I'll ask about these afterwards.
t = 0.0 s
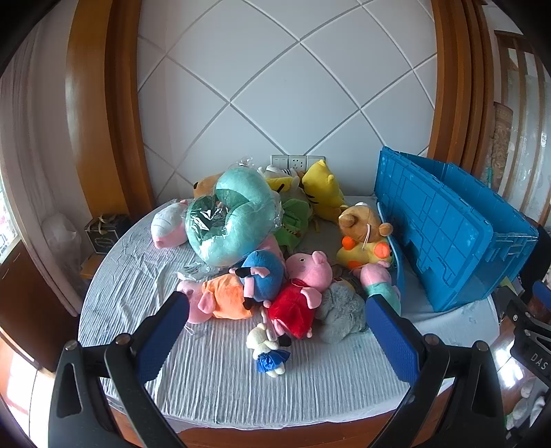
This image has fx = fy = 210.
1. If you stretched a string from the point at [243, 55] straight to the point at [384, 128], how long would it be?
74.1cm.
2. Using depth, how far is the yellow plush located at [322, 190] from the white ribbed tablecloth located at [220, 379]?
59.6cm.
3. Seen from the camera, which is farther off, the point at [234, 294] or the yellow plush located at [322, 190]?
The yellow plush located at [322, 190].
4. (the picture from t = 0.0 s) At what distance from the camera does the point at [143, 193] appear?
86.6cm.
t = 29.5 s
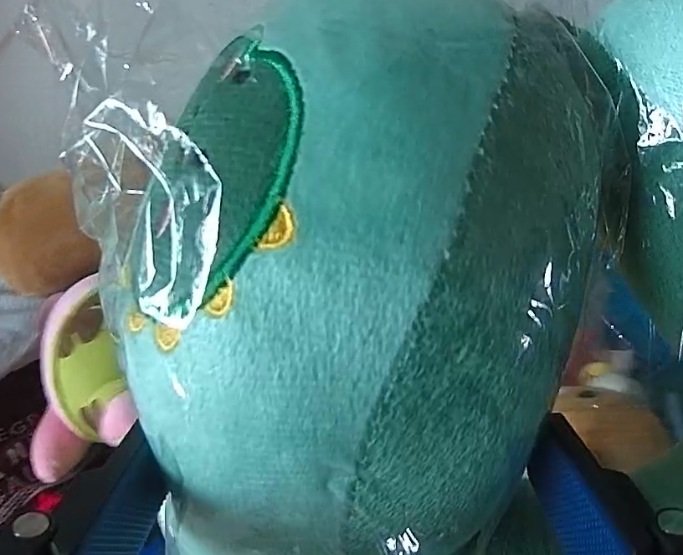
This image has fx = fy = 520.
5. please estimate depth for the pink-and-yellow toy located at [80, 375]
33.0cm.
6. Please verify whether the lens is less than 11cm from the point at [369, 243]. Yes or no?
Yes.
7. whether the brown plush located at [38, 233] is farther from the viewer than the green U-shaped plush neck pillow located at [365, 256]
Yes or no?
Yes.
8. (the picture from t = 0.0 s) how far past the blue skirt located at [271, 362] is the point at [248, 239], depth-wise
13.1cm.
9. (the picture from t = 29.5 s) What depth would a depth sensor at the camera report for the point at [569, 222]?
8.9cm.
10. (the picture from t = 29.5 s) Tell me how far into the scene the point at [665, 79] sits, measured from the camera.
9.5cm.
